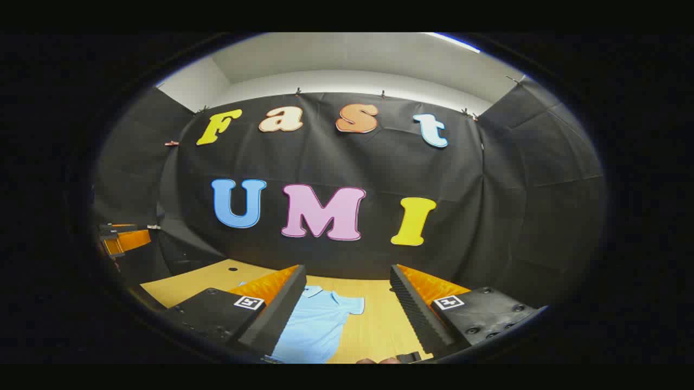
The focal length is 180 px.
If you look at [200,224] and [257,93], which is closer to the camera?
[200,224]

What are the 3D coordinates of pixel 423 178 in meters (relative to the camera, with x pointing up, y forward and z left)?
(0.116, 0.789, -0.372)

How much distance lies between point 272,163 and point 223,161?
0.287 meters

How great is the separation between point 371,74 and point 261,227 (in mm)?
1772

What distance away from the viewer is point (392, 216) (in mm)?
813

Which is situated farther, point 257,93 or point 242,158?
point 257,93

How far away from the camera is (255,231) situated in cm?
79.5

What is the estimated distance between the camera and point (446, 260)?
2.689 ft

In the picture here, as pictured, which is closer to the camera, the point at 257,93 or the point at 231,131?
the point at 231,131

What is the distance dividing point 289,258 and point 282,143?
688 mm

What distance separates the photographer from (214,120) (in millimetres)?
683

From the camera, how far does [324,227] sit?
2.694ft

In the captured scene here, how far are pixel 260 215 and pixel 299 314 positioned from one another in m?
0.576

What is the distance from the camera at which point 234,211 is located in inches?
29.35

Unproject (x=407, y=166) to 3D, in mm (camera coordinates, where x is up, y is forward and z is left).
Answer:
(179, 785, -289)

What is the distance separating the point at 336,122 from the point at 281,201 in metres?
0.533

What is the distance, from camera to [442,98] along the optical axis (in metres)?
1.290

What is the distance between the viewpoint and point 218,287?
1.903 ft

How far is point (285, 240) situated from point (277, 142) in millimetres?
578

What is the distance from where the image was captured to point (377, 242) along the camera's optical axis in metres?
0.827

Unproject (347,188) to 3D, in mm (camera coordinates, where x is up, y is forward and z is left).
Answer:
(56, 806, 1)
